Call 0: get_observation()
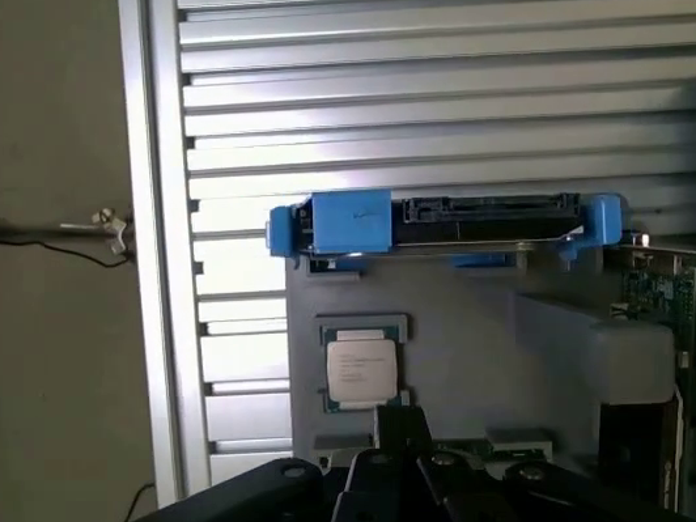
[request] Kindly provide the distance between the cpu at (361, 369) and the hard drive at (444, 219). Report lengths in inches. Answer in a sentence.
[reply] They're about 6.2 in apart.
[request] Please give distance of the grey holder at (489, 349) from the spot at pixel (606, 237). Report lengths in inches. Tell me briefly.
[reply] Around 6.7 in, point to point.
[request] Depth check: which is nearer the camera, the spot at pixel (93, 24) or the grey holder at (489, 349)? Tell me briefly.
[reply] Going with the grey holder at (489, 349).
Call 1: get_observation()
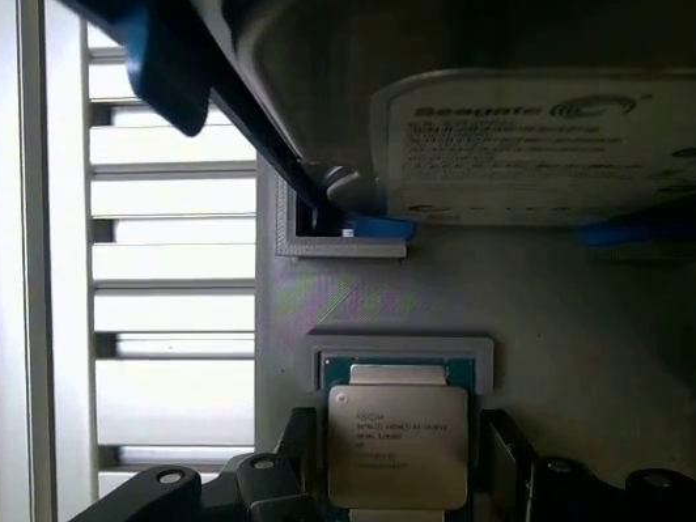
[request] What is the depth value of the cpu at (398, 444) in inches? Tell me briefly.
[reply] Maybe 5.9 in.
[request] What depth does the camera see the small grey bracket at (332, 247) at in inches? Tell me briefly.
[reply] Close to 5.0 in.
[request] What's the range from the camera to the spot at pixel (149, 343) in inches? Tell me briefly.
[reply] Close to 7.1 in.
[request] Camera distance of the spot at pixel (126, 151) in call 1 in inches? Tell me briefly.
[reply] About 7.0 in.
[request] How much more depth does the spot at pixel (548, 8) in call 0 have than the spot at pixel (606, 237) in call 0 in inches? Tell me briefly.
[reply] 6.2 in more distance.
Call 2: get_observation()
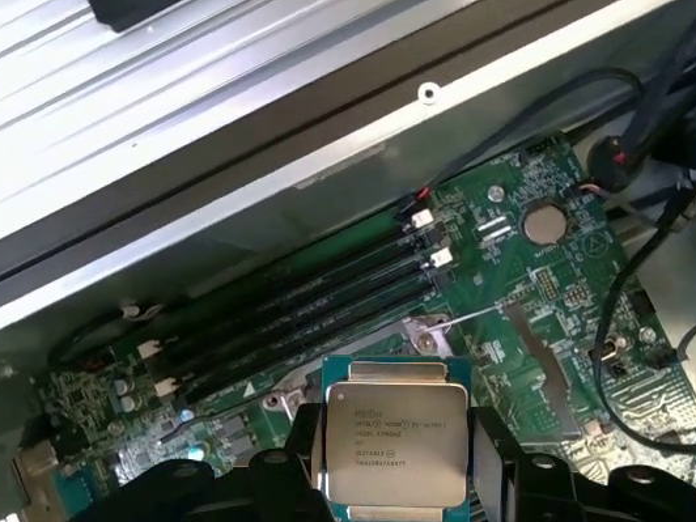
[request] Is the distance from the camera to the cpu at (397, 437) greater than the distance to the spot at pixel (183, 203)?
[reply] yes
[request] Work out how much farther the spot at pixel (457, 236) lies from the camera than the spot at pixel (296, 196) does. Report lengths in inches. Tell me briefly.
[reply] Approximately 3.4 in.
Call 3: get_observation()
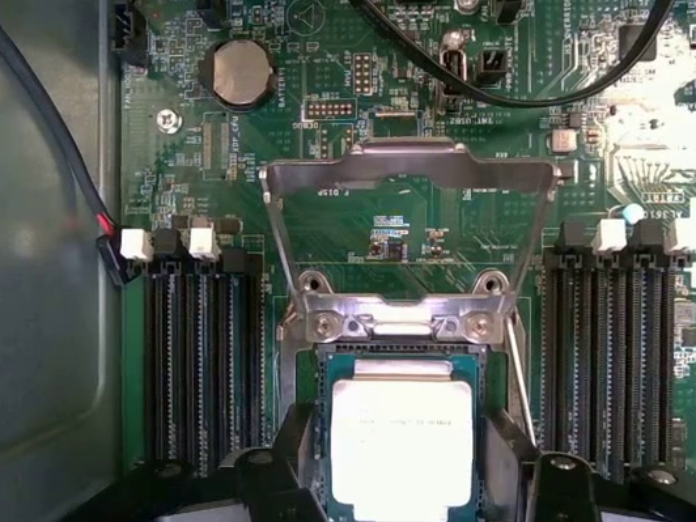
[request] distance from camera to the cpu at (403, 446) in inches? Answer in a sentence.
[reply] The depth is 6.0 in.
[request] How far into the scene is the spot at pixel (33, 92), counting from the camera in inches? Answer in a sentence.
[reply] I'd say 5.1 in.
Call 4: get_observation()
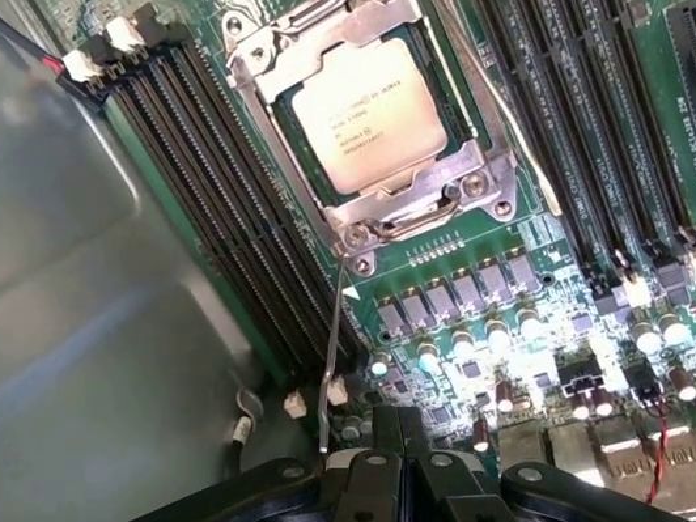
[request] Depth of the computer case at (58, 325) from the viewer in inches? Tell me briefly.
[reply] Maybe 5.9 in.
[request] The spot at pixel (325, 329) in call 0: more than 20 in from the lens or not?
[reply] no
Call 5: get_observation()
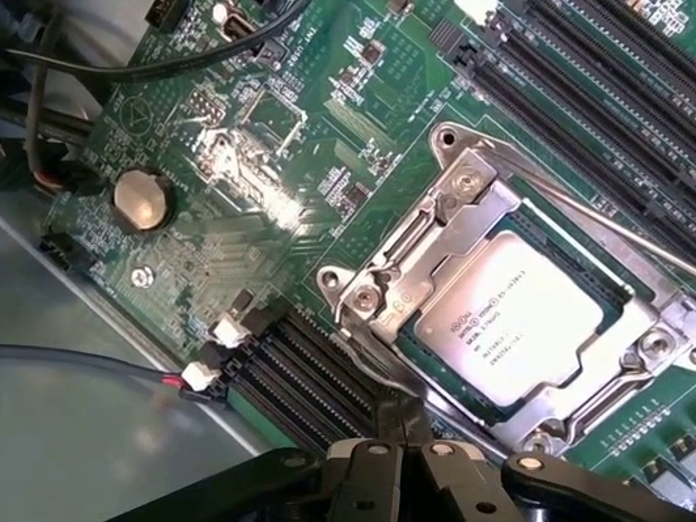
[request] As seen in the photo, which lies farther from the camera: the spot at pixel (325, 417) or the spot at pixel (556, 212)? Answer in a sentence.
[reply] It would be the spot at pixel (325, 417).
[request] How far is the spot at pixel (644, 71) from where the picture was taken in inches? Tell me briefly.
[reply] Roughly 5.2 in.
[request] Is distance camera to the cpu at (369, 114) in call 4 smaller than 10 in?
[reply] yes
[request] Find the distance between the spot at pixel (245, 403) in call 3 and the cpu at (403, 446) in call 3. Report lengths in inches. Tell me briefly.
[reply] Roughly 2.0 in in a straight line.
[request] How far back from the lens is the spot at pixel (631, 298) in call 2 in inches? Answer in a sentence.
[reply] It's about 9.8 in away.
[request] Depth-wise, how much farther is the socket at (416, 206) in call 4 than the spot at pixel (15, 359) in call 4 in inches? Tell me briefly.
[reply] Just about 1.7 in.
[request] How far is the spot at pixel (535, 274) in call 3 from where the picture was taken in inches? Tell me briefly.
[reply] 6.2 in, roughly.
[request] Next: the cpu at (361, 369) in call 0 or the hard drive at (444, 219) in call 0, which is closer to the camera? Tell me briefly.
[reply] The hard drive, it seems.
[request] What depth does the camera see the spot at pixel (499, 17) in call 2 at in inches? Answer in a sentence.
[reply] That's 4.3 in.
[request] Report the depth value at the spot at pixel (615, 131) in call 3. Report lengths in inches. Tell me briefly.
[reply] Approximately 6.2 in.
